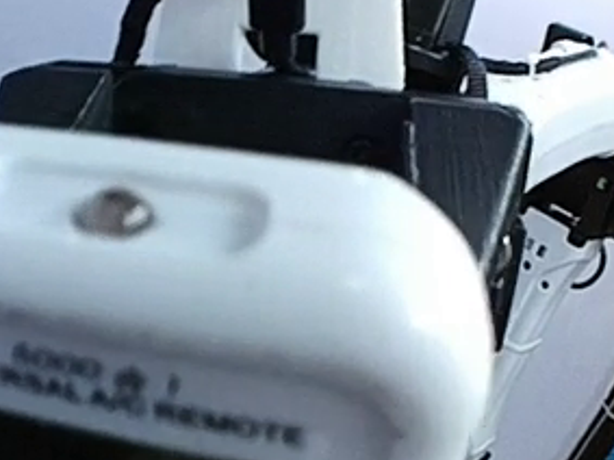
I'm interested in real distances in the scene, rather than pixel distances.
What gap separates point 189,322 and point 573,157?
374mm

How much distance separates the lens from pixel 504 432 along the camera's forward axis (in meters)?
0.811

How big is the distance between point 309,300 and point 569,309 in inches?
30.99

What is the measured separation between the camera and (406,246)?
0.146 ft

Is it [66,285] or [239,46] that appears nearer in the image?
[66,285]

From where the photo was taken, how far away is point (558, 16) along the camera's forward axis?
2.305 ft

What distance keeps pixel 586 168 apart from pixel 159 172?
0.451 m

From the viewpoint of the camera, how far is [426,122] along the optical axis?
11.6 cm

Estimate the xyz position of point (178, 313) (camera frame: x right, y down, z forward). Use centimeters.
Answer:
(-0.7, 0.5, 4.2)

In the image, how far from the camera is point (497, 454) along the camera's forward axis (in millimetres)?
818

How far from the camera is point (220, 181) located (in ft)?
0.152

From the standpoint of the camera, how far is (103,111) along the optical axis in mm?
121

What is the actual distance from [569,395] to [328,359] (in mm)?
832

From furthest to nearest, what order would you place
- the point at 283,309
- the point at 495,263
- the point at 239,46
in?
the point at 239,46 > the point at 495,263 > the point at 283,309

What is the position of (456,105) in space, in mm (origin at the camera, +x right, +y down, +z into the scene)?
(25, -20, 122)

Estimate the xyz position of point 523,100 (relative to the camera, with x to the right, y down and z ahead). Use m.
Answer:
(0.102, -0.059, 0.336)

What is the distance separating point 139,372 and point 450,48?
0.206 metres

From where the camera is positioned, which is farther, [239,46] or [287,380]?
[239,46]

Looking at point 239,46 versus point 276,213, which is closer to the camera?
point 276,213

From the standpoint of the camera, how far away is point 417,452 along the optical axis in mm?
45

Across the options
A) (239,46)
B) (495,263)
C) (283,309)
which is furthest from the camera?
(239,46)

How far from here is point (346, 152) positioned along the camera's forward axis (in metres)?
0.125
